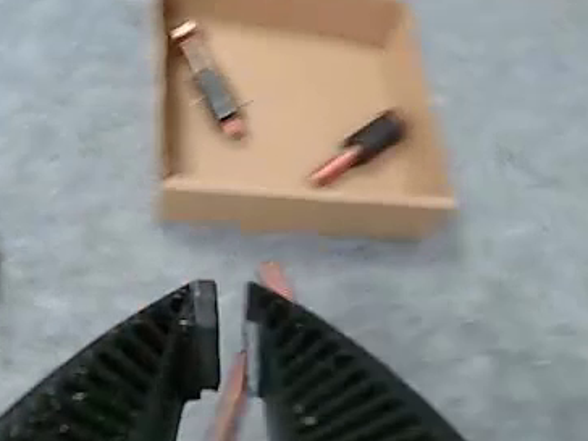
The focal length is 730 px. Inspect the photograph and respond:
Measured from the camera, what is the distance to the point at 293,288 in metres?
0.38

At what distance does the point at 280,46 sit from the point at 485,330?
0.677ft

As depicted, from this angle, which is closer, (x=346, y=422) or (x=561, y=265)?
(x=346, y=422)

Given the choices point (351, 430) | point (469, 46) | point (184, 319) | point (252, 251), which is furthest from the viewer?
point (469, 46)

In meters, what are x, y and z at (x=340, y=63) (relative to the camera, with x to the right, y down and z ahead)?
(0.029, -0.099, 0.460)

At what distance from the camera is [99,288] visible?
1.153 ft

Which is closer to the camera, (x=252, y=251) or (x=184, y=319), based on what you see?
(x=184, y=319)

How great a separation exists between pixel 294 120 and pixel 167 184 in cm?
11.3

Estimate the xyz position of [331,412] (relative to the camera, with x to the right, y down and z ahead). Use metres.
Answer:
(0.005, 0.025, 0.100)

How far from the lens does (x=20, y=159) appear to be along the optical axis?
37.6cm

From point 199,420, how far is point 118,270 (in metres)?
0.08

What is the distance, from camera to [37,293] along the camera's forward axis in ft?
1.12

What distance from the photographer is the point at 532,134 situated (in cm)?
47.1

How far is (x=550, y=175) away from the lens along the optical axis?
458mm

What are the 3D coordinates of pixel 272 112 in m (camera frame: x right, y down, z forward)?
(-0.013, -0.064, 0.429)

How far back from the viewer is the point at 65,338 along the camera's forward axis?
13.23 inches

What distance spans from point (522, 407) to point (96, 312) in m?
0.21

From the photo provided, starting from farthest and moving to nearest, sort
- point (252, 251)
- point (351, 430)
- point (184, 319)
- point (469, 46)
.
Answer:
1. point (469, 46)
2. point (252, 251)
3. point (184, 319)
4. point (351, 430)

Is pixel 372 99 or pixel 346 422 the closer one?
pixel 346 422

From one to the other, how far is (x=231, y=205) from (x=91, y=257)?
0.07 m

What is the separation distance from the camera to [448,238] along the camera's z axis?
416mm

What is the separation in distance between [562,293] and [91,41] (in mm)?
305

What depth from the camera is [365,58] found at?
18.36 inches
